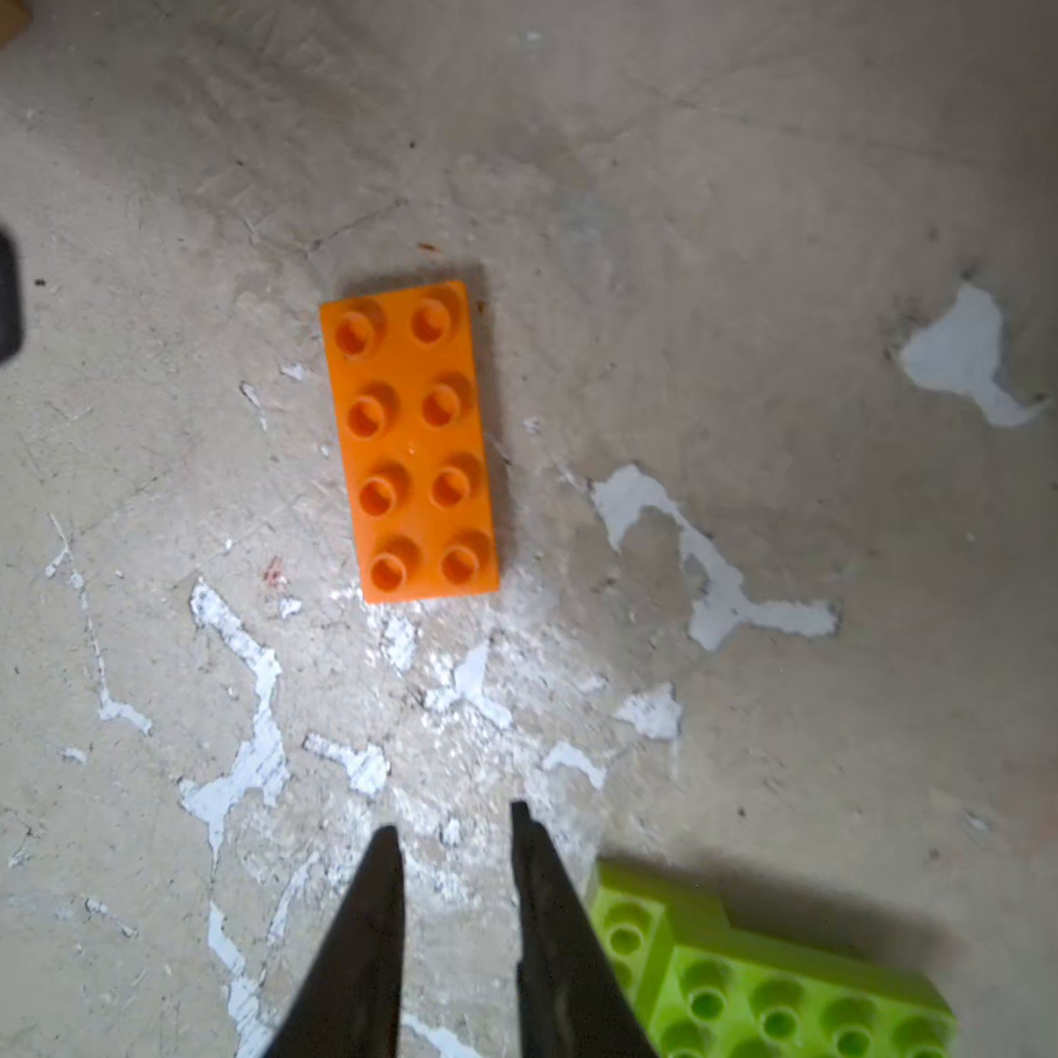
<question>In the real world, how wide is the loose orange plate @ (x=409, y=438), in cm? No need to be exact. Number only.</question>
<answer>3</answer>
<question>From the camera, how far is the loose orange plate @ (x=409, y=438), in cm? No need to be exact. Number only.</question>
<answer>13</answer>
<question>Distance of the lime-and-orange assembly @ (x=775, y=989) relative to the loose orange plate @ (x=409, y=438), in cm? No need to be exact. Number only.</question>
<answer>14</answer>
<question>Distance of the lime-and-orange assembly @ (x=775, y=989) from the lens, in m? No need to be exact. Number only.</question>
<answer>0.14</answer>
